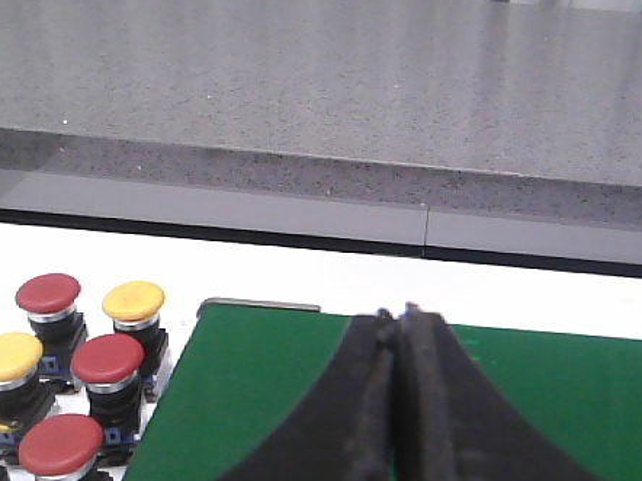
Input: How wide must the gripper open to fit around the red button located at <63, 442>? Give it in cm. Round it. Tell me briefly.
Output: Best guess: 4 centimetres.
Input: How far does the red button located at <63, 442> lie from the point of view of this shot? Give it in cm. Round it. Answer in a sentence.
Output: It's 35 centimetres away.
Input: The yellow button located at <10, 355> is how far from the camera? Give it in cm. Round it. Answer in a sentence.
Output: It's about 41 centimetres away.
